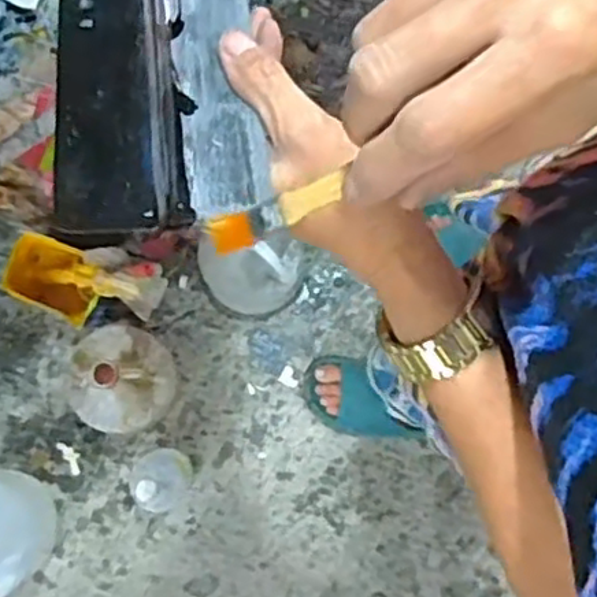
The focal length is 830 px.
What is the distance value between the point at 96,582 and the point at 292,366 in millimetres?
457

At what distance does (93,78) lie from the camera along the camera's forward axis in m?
0.361

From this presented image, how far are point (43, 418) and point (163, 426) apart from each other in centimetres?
19.9

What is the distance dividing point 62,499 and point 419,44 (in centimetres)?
124.8

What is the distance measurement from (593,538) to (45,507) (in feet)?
3.891

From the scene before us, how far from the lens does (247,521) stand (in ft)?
4.447

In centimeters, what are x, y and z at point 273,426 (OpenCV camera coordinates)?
(-4.5, 20.4, 137.4)

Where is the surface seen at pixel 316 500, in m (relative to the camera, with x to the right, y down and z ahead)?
(0.025, 0.316, 1.366)

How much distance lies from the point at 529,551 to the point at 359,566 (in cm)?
102.2

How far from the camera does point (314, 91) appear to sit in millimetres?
1449

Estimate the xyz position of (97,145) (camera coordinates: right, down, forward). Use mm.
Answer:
(-87, -66, 347)

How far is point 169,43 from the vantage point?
1.209ft

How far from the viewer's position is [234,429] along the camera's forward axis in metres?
1.372

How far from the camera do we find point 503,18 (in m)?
0.235

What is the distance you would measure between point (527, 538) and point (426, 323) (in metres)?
0.103

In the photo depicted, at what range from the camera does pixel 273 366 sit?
139.0 centimetres

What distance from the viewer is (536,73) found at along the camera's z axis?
232 mm

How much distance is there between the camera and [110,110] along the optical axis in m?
0.354
